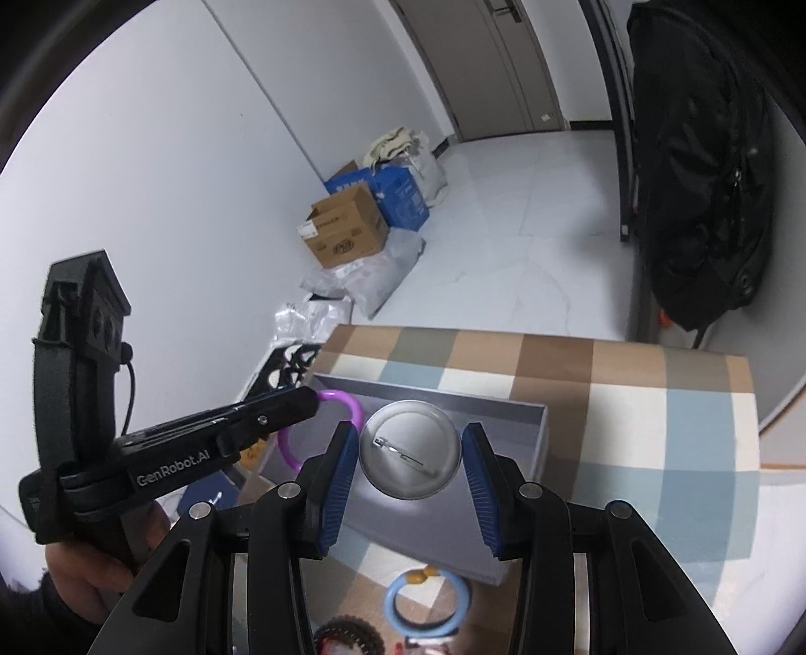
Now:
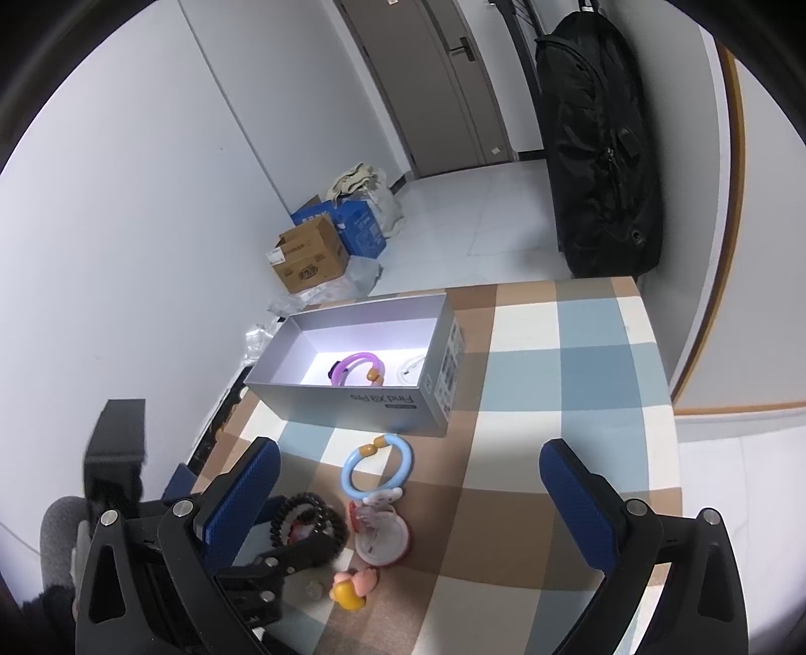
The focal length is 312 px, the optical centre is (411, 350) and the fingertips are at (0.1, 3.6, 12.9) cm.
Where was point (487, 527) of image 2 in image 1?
out of view
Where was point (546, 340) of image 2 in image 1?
[651, 453]
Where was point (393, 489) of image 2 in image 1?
[447, 638]
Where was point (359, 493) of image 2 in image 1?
[404, 625]
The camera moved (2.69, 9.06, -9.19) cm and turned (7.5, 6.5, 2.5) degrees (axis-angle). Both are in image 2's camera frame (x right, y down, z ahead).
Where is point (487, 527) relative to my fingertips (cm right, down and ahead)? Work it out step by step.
In image 1: out of view, so can't triangulate
Estimated depth ≈ 16.6 cm
Right of the camera ≈ 4.7 cm
Down from the camera ≈ 10.9 cm
From the fingertips = (right, down, depth) - fingertips = (4.7, 10.9, 16.6) - (0.1, 3.6, 12.9) = (4.6, 7.3, 3.7) cm
Would closing now pinch that exact spot? no
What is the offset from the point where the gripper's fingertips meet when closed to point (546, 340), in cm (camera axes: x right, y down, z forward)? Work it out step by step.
In image 1: (651, 453)
Lens distortion: too large to triangulate
Estimated depth ≈ 25.1 cm
Right of the camera ≈ 11.7 cm
Down from the camera ≈ -0.8 cm
From the fingertips = (right, down, depth) - fingertips = (11.7, -0.8, 25.1) - (0.1, 3.6, 12.9) = (11.6, -4.4, 12.2) cm
Would closing now pinch that exact spot? no
